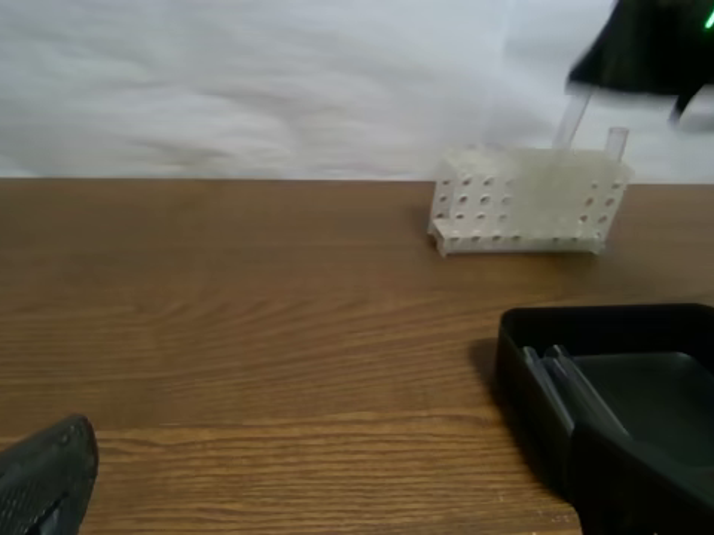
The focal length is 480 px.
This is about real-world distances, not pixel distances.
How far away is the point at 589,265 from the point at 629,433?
22.3 cm

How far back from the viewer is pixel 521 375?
1.008 ft

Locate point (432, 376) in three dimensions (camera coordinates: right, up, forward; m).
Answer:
(0.053, -0.077, 0.344)

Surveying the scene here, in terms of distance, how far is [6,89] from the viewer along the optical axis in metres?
0.510

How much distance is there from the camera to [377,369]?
0.344 m

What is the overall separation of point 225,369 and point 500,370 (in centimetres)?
19.0

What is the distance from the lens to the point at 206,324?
14.36 inches

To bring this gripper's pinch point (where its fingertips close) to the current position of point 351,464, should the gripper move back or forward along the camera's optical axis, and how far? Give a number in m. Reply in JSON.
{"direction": "forward", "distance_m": 0.180}

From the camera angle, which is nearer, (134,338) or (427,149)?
(134,338)

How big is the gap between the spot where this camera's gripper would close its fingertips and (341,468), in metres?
0.193

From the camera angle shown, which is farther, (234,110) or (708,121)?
(708,121)

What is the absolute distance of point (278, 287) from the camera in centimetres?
41.6

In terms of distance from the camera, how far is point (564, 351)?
1.195ft

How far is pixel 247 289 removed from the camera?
0.410 m

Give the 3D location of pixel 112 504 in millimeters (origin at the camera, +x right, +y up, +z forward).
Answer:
(-127, -123, 240)

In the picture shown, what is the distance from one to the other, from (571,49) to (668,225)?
24.2 centimetres

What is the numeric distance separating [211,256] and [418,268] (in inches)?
7.74

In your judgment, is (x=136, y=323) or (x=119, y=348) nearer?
(x=119, y=348)

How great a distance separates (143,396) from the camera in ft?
0.988

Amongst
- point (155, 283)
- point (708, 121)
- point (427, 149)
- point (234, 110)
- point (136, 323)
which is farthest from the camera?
point (708, 121)

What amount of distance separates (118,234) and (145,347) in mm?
179

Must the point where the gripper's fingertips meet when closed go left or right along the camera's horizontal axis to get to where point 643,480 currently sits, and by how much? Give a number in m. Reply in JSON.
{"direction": "right", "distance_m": 0.050}

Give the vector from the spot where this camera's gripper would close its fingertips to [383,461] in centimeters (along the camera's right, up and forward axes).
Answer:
(2.0, -7.7, 18.4)

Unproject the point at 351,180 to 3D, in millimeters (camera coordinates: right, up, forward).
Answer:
(-8, 113, 629)

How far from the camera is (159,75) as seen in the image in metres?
0.528

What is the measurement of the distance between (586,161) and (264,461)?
399mm

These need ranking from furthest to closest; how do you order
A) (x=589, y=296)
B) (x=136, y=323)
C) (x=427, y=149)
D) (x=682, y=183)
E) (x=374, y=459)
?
(x=682, y=183)
(x=427, y=149)
(x=589, y=296)
(x=136, y=323)
(x=374, y=459)
